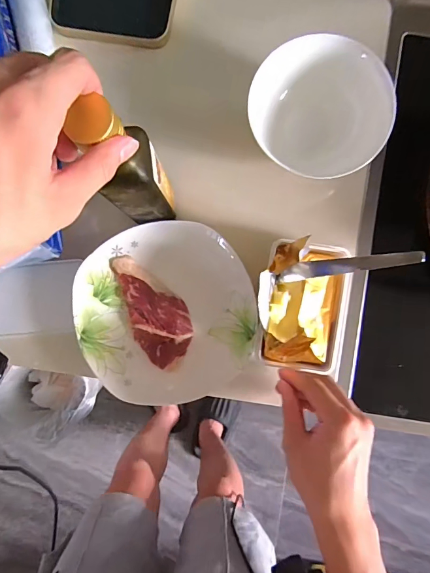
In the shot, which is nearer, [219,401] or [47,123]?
[47,123]

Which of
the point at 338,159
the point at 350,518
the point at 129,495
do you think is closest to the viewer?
the point at 350,518

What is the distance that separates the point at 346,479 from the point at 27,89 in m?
0.342

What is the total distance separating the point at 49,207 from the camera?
0.616 ft

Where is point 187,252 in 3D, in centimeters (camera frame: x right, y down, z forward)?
(-3.0, -3.7, 41.6)

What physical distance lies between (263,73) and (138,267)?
0.235m

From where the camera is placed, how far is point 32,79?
0.167 meters

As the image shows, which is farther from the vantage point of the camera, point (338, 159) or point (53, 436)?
point (53, 436)

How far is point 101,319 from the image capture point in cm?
41.7

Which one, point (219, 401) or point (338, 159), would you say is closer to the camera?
point (338, 159)

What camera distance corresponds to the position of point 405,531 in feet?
4.162

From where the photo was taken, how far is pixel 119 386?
404mm

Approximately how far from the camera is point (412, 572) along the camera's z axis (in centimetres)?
127.3

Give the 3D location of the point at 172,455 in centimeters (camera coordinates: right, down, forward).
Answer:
(-15.4, 60.9, 134.1)

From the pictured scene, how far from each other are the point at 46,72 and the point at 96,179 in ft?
0.181

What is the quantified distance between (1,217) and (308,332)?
30.2 cm

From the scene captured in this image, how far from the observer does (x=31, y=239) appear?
188 millimetres

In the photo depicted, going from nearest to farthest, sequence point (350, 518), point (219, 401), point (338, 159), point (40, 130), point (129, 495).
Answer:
point (40, 130) → point (350, 518) → point (338, 159) → point (129, 495) → point (219, 401)

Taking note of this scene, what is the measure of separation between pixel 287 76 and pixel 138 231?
216mm

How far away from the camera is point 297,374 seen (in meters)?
0.373

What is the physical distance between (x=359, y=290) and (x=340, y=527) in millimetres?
239

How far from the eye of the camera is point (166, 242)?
0.414m

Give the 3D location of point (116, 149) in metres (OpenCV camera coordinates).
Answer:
(-0.058, -0.081, 0.221)
